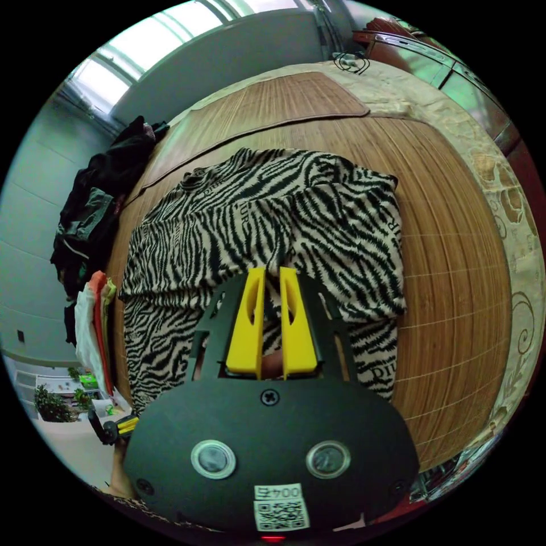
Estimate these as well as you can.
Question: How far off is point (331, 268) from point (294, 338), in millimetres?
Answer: ~123 millimetres

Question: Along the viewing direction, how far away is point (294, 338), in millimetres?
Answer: ~70 millimetres

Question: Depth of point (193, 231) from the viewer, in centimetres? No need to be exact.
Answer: ~25 centimetres

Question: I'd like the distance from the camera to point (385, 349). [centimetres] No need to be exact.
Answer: ~13 centimetres

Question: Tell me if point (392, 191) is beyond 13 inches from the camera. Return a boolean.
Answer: False

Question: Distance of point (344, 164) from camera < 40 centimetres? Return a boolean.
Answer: True

